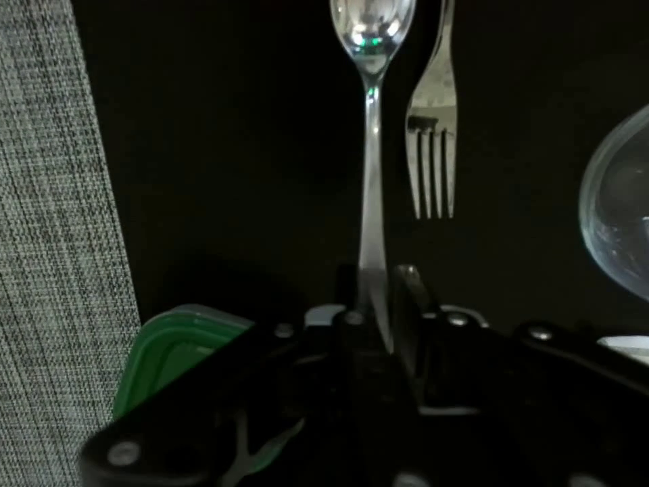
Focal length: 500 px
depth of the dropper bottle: Not in frame
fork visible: YES
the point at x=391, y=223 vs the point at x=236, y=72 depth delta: 0.037 m
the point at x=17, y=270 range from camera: 0.241 m
